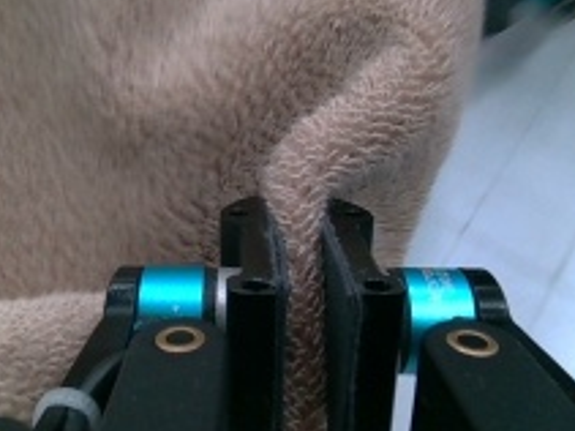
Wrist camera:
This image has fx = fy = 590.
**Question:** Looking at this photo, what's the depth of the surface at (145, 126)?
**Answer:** Roughly 0.116 meters

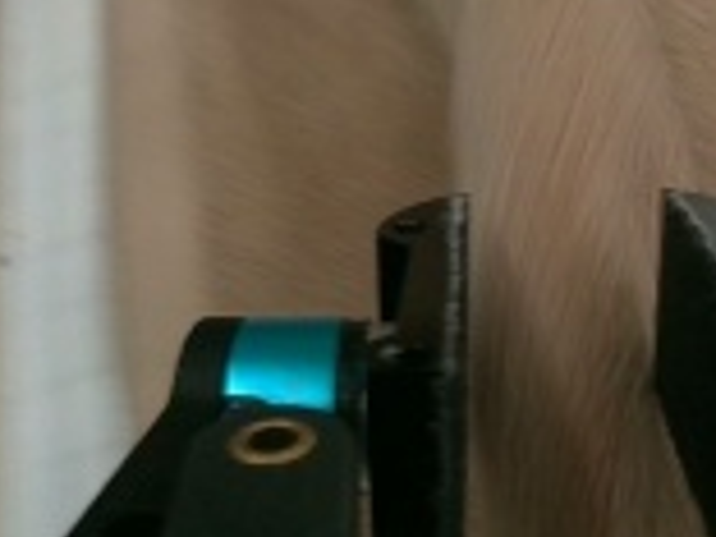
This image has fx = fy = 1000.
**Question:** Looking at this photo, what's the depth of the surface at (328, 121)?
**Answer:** Roughly 0.253 meters

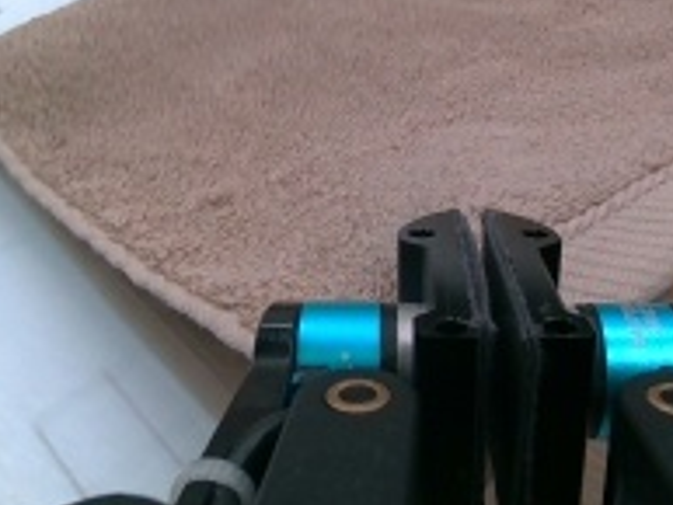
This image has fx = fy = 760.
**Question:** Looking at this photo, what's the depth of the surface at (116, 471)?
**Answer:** Roughly 0.178 meters

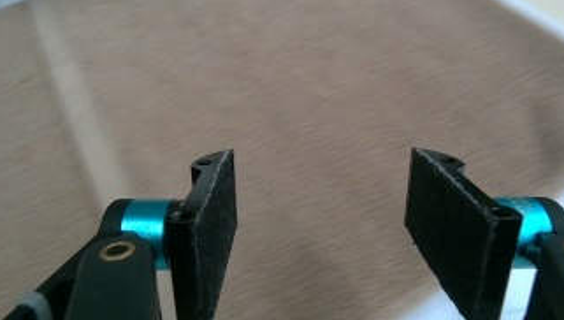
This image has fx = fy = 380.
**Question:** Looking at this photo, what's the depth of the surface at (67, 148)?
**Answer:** Roughly 0.224 meters

